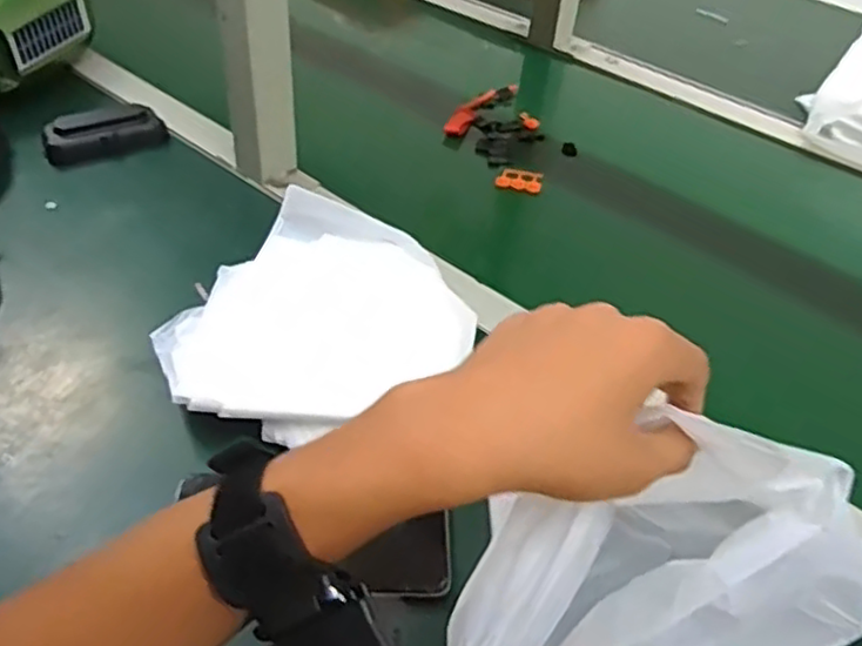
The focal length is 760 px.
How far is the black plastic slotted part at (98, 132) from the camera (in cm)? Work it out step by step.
Opposite edges: (43, 148), (162, 121)
True span ≈ 11.5 cm
Span in pixels = √((162 − 43)² + (148 − 121)²) = 122 px
Distance = focal length × true span / span in pixels = 760 × 11.5 / 122 = 71.6 cm
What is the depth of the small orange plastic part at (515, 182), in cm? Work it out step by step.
Opposite edges: (494, 178), (542, 185)
True span ≈ 4.5 cm
Span in pixels = √((542 − 494)² + (185 − 178)²) = 49 px
Distance = focal length × true span / span in pixels = 760 × 4.5 / 49 = 69.8 cm
